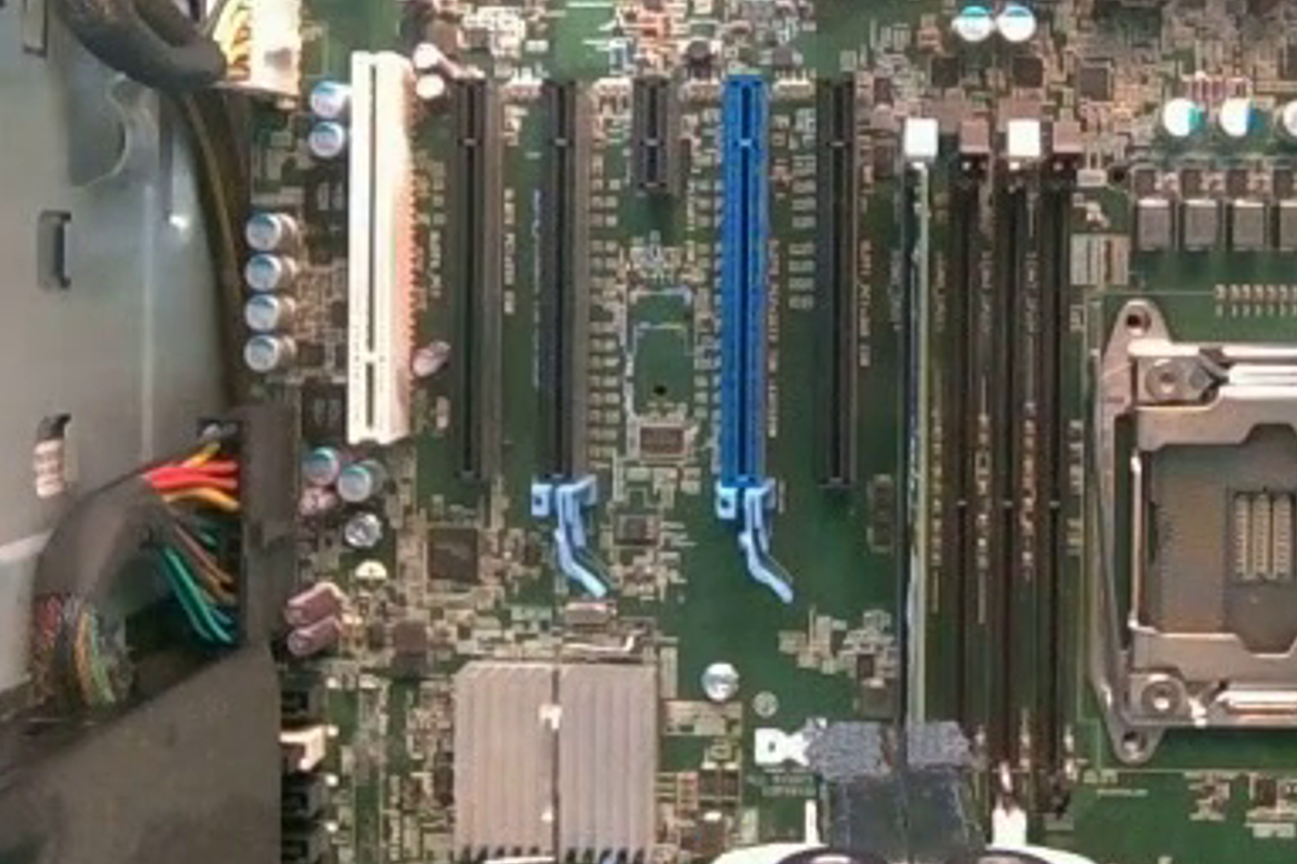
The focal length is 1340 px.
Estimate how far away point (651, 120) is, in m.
0.299
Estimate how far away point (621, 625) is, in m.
0.306
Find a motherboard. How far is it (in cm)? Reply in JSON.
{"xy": [848, 333], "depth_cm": 30.1}
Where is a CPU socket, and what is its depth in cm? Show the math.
Pixel: (1261, 570)
Edges: (1263, 725), (1269, 345)
Apparent size = √((1269 - 1263)² + (725 - 345)²) = 380 px
Actual size ≈ 8.5 cm
Depth = focal length × actual size / apparent size = 1340 × 8.5 / 380 = 30.0 cm
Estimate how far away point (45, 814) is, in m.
0.207
